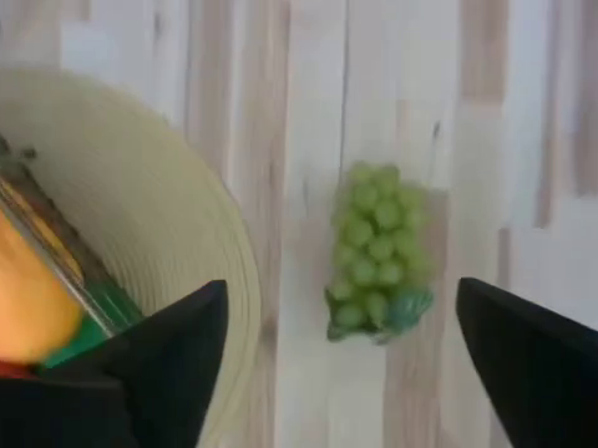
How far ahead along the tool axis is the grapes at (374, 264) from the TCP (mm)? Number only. 187
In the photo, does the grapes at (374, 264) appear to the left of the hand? no
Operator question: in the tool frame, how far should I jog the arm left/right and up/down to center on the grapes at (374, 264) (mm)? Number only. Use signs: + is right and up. [43, -77]
